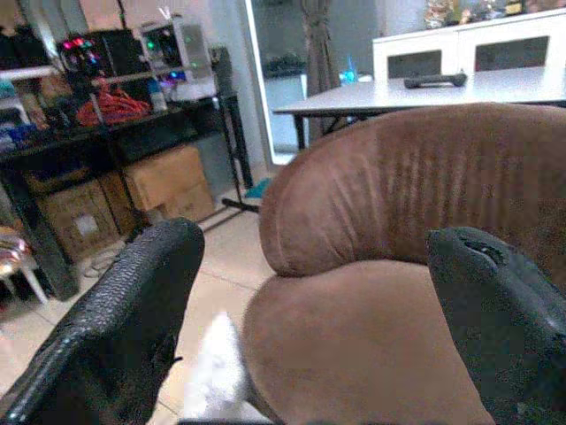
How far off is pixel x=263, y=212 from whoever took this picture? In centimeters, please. 88.8 cm
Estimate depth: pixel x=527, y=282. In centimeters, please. 6.6 cm
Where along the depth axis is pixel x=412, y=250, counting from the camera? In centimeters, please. 88.7 cm
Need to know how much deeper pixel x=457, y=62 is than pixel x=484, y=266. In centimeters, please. 135.7 cm
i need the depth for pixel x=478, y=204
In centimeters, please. 77.5 cm
